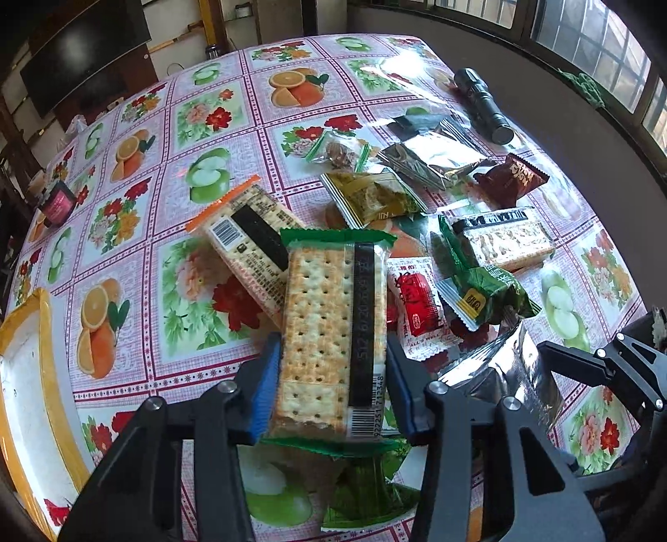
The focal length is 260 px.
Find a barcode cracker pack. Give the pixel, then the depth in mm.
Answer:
[250, 246], 150 mm

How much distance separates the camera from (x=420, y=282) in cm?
13.8

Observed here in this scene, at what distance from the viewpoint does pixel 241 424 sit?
2.49 inches

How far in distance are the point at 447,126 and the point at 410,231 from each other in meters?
0.13

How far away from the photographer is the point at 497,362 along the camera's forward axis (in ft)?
0.32

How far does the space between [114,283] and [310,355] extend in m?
0.19

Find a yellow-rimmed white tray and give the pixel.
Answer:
(24,375)

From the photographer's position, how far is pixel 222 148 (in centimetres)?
22.8

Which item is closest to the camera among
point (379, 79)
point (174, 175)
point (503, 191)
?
point (503, 191)

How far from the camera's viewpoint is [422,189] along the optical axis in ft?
0.65

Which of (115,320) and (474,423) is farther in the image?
(115,320)

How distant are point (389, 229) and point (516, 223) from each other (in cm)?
10.4

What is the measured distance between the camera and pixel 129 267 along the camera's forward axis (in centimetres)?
16.8

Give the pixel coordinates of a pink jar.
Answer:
[58,202]

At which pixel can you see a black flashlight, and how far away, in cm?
[483,104], 23.7 cm

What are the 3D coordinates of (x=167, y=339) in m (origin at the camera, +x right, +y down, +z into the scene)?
(-0.108, 0.042, 0.141)

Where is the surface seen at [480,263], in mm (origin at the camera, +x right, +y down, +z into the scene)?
(96, -8, 146)

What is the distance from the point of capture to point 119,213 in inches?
7.81

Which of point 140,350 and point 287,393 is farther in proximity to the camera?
point 140,350

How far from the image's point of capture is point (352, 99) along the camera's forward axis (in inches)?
10.01

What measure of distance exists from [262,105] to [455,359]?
0.32m

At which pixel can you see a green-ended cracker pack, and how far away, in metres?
(329,329), 0.106 metres
